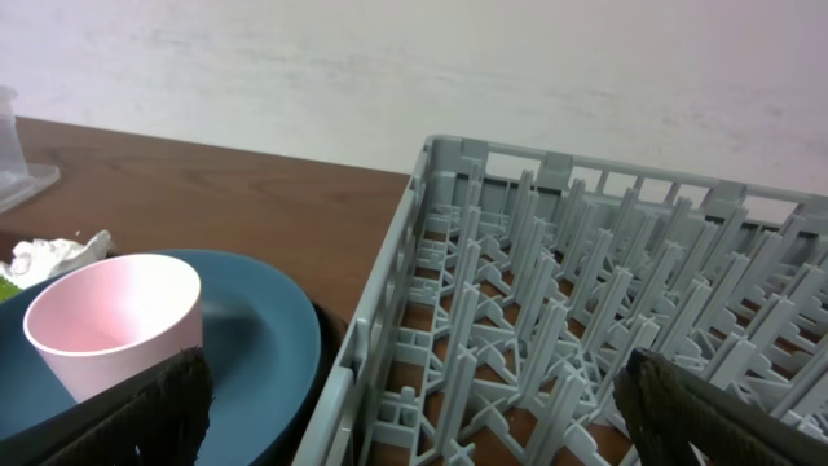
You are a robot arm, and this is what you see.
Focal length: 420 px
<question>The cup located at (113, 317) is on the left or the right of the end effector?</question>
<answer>I'd say left.</answer>
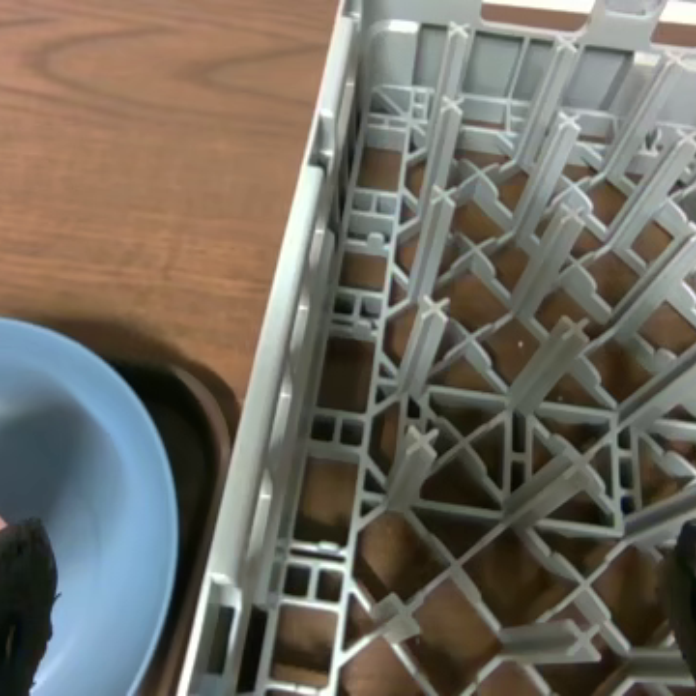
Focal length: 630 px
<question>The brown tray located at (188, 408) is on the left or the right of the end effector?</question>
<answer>I'd say left.</answer>
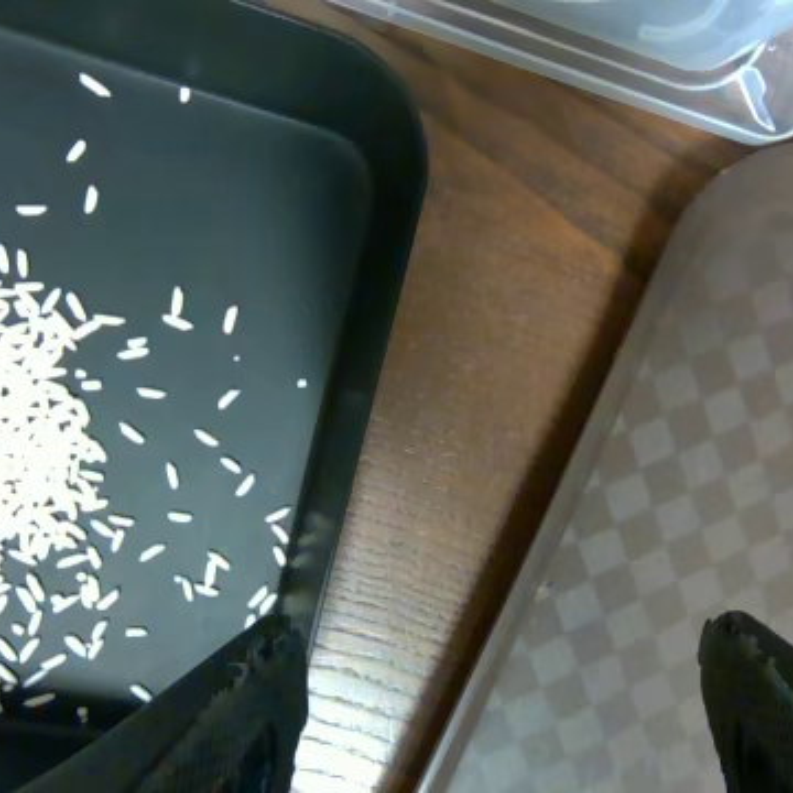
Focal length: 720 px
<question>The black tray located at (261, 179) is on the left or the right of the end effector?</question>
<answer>I'd say left.</answer>
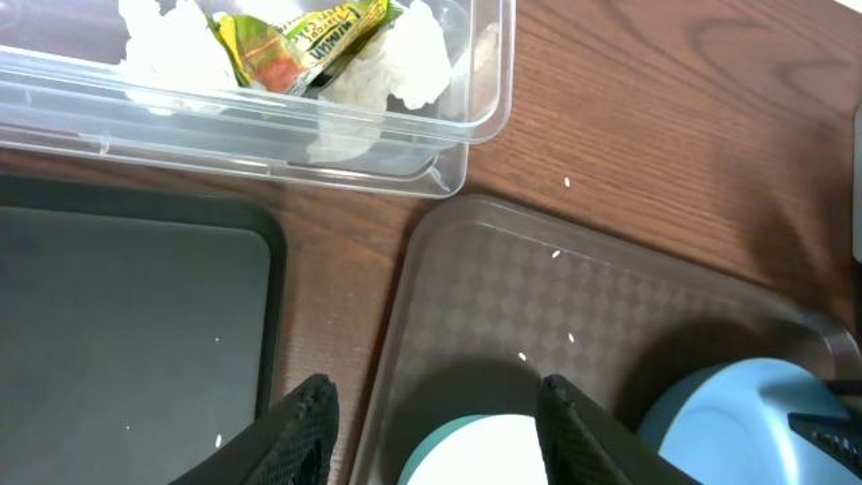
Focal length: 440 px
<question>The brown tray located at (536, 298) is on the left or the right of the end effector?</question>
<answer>I'd say right.</answer>
